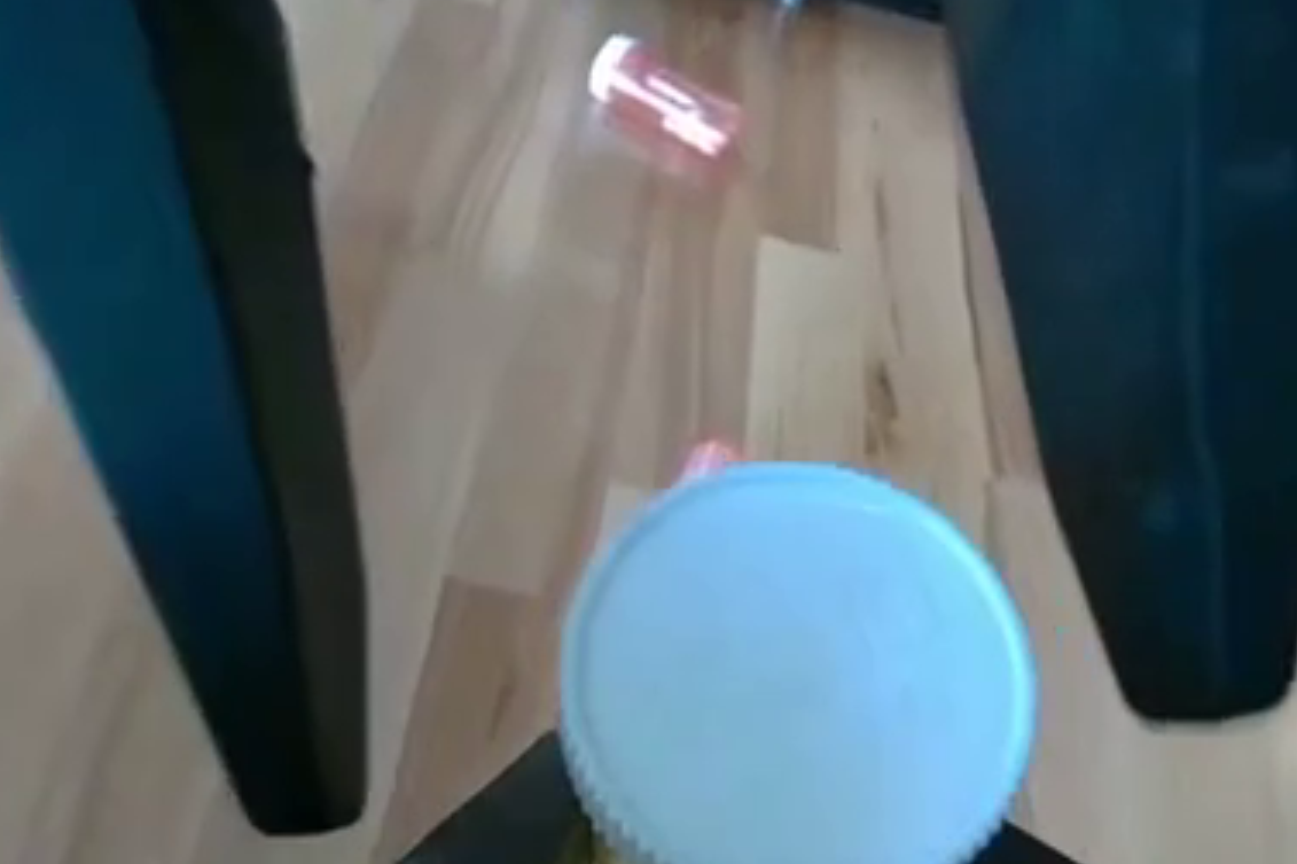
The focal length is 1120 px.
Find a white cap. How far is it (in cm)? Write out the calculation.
Pixel: (796, 648)
Edge pixels: (562, 698), (1033, 698)
Apparent span = 1033 - 562 = 471 px
Physical span ~ 2.9 cm
Distance = focal length * physical span / apparent span = 1120 * 2.9 / 471 = 6.9 cm
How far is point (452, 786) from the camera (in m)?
0.29
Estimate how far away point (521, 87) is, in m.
0.47
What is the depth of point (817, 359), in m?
0.41
